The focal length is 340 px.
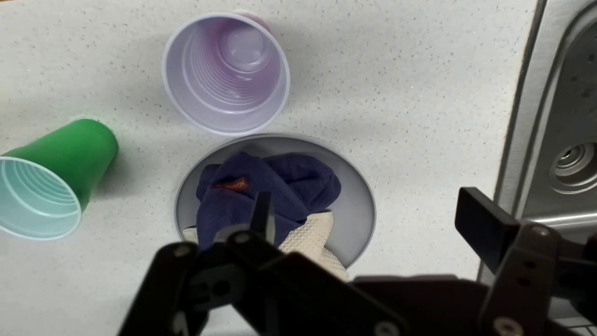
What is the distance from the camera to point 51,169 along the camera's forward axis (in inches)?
11.33

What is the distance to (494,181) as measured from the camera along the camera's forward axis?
1.465ft

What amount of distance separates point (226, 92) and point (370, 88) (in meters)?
0.158

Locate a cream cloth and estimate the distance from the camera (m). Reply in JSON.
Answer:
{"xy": [309, 233], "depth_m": 0.437}

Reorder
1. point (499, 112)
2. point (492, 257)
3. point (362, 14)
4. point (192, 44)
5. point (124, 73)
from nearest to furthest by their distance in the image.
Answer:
1. point (492, 257)
2. point (192, 44)
3. point (362, 14)
4. point (124, 73)
5. point (499, 112)

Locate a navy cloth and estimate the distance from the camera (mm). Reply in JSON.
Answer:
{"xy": [299, 179], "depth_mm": 394}

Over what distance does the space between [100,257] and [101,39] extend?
32.1cm

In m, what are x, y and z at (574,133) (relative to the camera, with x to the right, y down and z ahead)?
(0.448, -0.050, 0.560)

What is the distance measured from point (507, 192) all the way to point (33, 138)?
0.593 m

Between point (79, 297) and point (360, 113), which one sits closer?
point (360, 113)

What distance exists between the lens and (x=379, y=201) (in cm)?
46.0

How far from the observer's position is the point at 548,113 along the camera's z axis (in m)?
0.400

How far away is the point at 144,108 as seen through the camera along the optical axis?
382 millimetres

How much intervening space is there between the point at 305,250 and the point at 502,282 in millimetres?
365

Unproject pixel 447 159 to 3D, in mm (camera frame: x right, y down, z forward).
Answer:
(183, -5, 428)

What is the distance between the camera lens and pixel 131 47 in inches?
13.71

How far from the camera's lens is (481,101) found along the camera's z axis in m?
0.389

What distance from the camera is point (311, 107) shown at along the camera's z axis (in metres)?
0.387

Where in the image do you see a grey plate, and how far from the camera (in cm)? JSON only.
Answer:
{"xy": [359, 205], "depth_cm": 45.0}

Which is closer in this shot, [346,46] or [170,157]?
[346,46]
